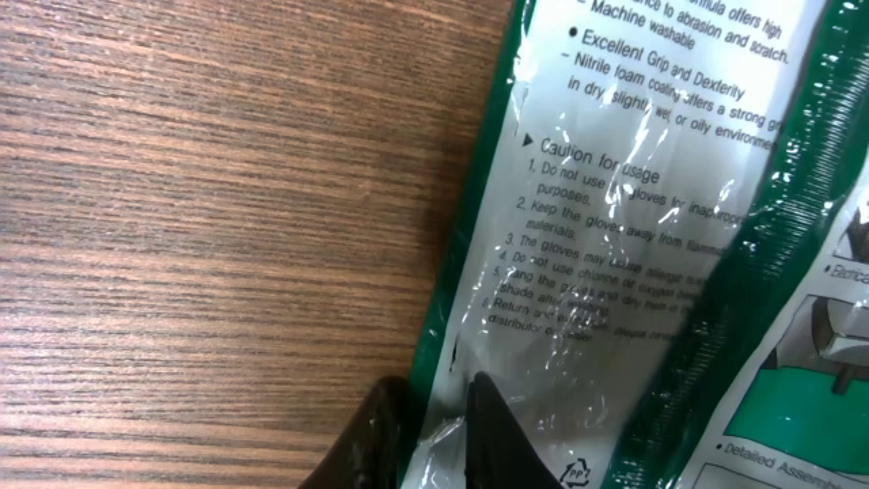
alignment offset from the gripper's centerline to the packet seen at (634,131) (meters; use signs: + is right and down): [0.039, -0.055]
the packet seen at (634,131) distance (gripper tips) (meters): 0.069
